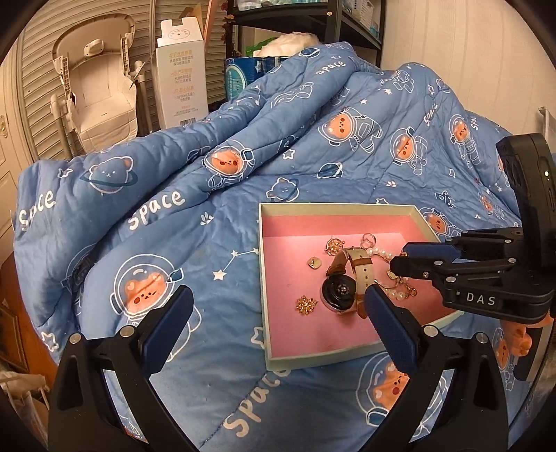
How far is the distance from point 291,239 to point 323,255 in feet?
0.135

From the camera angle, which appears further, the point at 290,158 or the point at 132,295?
the point at 290,158

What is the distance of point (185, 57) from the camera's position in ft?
1.126

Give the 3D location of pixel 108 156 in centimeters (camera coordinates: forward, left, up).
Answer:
(17.6, 19.1, 7.7)

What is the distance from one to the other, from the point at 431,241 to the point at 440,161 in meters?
0.295

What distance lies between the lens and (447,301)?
0.093 m

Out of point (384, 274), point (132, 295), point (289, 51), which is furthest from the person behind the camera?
point (289, 51)

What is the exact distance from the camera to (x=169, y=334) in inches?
3.05

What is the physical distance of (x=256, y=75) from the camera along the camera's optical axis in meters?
0.435

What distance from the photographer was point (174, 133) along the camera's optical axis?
248 millimetres

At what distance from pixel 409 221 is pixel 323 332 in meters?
0.184

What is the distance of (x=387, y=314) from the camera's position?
0.269 feet

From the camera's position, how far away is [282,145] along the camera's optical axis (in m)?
0.323

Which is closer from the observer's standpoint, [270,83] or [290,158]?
[290,158]

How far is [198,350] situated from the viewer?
138 mm

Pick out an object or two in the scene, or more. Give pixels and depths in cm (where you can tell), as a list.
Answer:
- white carton (181, 75): 37.0 cm
- blue space-bear quilt (243, 166): 29.4 cm
- baby seat (101, 90)
- tan strap (364, 274): 15.0 cm

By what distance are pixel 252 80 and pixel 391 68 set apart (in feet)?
3.605

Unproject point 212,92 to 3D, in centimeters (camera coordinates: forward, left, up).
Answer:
(137.8, 50.5, 102.3)
